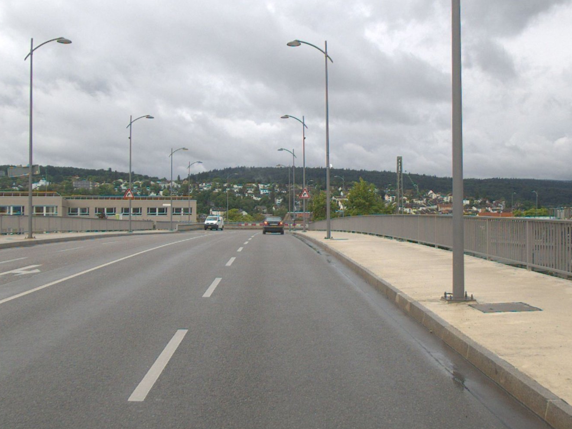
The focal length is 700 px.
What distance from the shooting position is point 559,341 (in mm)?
7422

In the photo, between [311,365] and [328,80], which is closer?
[311,365]

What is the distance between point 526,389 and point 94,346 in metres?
4.57

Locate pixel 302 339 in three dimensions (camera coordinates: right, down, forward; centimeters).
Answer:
(20, 143, 840)

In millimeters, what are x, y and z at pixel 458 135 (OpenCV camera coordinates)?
(2411, -1053, 9775)

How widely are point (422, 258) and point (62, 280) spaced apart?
869 centimetres

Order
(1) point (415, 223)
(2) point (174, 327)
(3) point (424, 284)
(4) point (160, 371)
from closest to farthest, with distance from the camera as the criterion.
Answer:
1. (4) point (160, 371)
2. (2) point (174, 327)
3. (3) point (424, 284)
4. (1) point (415, 223)

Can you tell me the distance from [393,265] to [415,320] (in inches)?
251

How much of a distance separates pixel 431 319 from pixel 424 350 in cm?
116

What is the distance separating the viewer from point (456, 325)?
8497 mm

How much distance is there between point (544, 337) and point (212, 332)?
3.87 metres

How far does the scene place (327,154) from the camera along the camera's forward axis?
31.5 m

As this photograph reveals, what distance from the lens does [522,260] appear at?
14193 millimetres

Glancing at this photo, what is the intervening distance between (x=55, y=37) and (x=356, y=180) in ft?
170

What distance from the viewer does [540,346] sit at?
7222 millimetres

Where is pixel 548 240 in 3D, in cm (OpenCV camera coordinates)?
(482, 45, 1285)

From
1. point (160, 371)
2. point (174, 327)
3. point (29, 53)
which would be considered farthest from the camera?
point (29, 53)

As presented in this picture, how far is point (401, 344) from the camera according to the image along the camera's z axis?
8.10m

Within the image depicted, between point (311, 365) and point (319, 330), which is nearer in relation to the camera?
point (311, 365)

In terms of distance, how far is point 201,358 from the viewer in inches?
289

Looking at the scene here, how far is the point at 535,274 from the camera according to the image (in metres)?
13.5

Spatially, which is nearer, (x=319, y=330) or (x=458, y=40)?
(x=319, y=330)

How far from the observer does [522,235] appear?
14.2m
